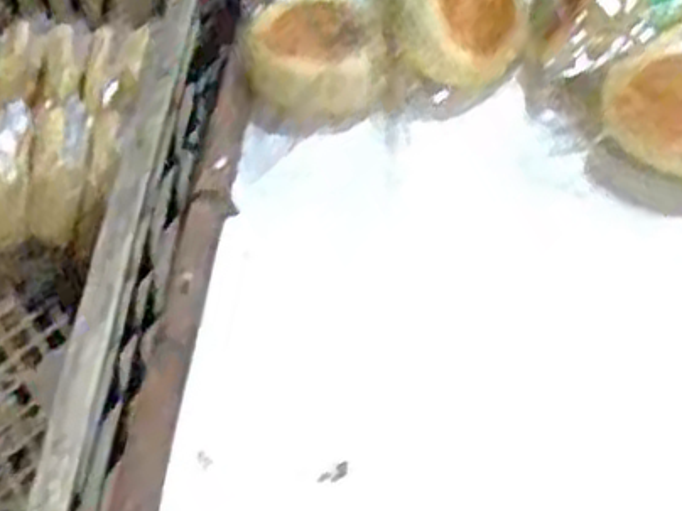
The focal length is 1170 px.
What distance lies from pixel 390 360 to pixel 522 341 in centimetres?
6.7

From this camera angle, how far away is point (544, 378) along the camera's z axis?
0.556m

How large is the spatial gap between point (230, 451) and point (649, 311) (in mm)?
224

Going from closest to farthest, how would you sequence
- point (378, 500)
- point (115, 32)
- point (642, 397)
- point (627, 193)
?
point (378, 500), point (642, 397), point (627, 193), point (115, 32)

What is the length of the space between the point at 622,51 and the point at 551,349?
182mm

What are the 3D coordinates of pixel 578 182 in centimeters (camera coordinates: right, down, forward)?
(12.8, -3.9, 63.2)

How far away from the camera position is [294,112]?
62.6 cm

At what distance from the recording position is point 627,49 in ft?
2.103

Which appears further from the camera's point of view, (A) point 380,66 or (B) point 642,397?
(A) point 380,66

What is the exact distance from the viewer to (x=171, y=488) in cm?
49.1

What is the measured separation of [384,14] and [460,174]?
0.338ft

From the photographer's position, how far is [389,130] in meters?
0.644

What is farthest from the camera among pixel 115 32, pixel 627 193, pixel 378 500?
pixel 115 32

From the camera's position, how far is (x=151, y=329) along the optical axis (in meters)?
0.547

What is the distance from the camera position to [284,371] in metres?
0.538

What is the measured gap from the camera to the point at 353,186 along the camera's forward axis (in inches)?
24.28

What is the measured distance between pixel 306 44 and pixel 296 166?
0.241 ft

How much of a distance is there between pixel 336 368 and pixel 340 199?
10.4 cm

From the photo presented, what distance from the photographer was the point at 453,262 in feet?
1.953

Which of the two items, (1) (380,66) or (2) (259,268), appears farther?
(1) (380,66)

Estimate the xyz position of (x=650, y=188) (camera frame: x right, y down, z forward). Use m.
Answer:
(0.164, -0.036, 0.625)

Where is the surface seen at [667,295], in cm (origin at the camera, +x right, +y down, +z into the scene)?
(16.4, 2.0, 59.2)

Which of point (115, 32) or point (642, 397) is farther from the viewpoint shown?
point (115, 32)
